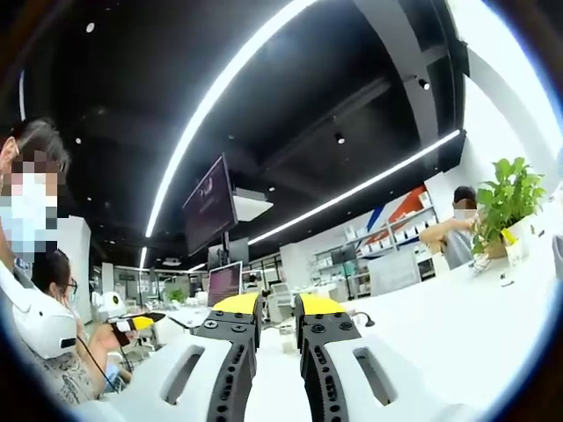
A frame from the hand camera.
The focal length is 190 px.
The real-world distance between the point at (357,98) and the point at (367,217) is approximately 4.09 m.
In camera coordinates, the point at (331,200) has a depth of 4.19 m.
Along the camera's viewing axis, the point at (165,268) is 5.13 m out.
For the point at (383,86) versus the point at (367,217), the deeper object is the point at (367,217).
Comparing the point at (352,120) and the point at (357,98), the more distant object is the point at (352,120).
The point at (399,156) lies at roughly 3.41 m from the camera.
